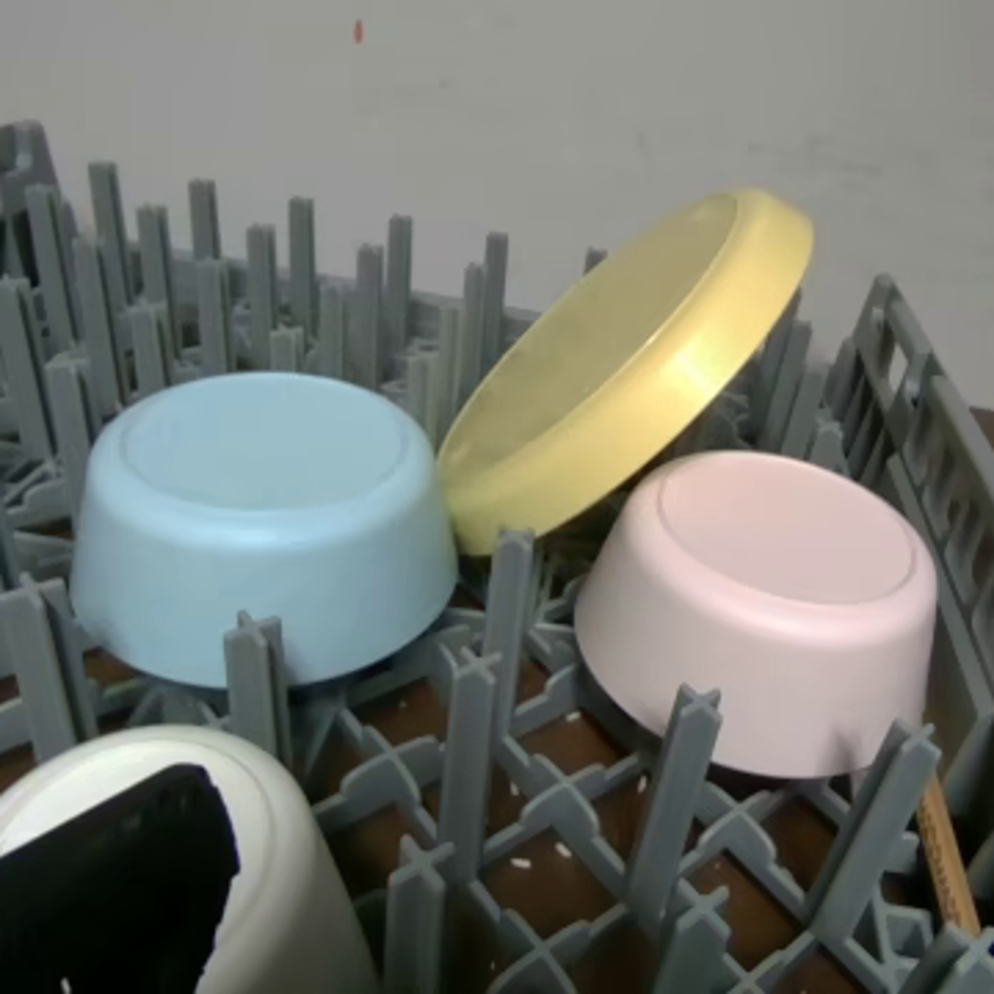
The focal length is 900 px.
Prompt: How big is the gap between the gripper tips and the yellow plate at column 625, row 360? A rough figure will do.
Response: 20 cm

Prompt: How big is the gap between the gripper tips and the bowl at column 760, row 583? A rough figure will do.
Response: 16 cm

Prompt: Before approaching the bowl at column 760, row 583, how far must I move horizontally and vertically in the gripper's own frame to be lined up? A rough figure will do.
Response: right: 4 cm and down: 6 cm

